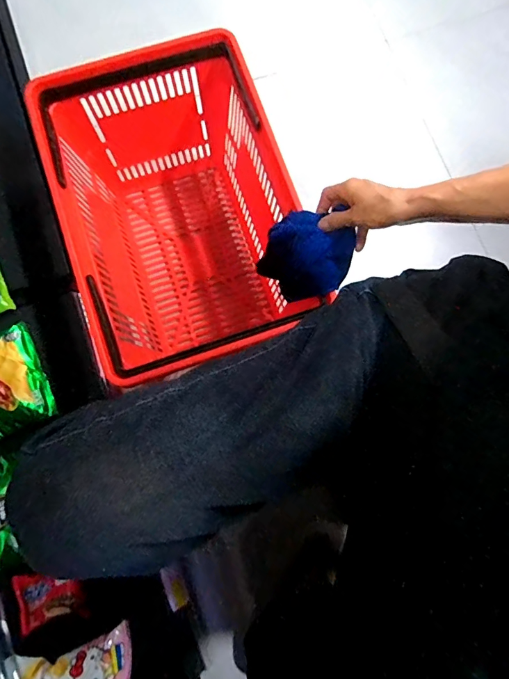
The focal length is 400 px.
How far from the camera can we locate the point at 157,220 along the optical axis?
84.9cm

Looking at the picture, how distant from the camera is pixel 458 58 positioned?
1.109m

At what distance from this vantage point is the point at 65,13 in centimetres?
87.1

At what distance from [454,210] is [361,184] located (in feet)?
0.395

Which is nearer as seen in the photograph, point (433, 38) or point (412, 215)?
point (412, 215)

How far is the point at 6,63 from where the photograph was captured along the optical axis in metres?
0.825

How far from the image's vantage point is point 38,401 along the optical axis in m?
0.680

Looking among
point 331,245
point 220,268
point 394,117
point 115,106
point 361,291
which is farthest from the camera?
point 394,117

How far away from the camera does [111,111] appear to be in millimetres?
679

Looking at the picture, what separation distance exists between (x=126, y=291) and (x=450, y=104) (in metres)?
1.108

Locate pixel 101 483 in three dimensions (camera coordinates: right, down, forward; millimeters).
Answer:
(-115, 108, 302)

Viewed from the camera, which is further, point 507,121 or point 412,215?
point 507,121

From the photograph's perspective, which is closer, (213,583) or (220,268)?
(213,583)

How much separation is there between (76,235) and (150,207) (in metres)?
0.299

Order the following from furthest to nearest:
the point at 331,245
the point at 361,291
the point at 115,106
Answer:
the point at 115,106, the point at 331,245, the point at 361,291

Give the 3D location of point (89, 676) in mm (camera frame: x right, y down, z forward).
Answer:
(-239, 487, 582)

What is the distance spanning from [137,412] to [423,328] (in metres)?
0.345

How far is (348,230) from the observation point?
55.2 cm

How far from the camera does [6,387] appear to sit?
673 millimetres

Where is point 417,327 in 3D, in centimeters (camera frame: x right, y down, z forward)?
(19.8, -1.5, 49.0)

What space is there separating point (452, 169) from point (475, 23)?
15.15 inches

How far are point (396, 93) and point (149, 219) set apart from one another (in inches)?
34.63

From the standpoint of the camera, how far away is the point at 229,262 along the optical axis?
83.3cm
